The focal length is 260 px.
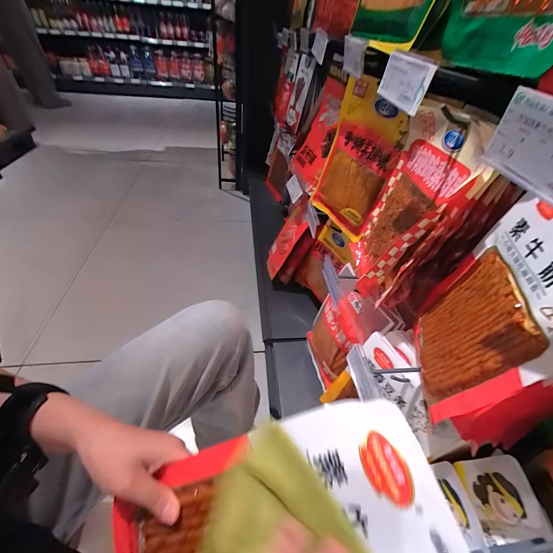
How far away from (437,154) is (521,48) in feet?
0.40

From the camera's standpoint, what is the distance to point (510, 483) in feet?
1.07

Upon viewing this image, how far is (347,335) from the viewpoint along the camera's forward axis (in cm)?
54.4

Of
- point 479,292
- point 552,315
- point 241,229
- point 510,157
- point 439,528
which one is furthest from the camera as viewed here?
point 241,229

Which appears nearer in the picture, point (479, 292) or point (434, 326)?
point (479, 292)

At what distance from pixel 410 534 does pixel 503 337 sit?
0.597ft

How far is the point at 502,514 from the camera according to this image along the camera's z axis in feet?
1.06

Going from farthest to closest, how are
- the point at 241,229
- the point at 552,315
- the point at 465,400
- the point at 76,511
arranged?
1. the point at 241,229
2. the point at 76,511
3. the point at 465,400
4. the point at 552,315

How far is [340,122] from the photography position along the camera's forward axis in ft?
1.77

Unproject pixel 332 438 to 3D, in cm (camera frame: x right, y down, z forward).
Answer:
(3.8, 11.1, 18.1)

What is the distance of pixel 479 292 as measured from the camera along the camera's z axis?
0.948 ft

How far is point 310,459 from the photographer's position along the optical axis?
7.15 inches

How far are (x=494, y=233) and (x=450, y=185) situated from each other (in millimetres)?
76

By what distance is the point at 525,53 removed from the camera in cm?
23.1

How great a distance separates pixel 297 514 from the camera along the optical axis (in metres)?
0.17

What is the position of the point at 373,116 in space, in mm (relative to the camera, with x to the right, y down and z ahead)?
(179, -296, 488)

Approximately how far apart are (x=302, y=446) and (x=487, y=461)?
1.112 ft

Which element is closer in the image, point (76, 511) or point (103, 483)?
point (103, 483)

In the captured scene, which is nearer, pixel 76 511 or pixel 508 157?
pixel 508 157

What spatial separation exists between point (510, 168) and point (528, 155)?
1.1 cm

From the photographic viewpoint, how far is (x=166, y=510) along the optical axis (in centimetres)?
20.6

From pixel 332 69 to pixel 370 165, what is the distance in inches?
12.19

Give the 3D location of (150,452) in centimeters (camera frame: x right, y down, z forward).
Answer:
(-10.5, 14.6, 22.0)
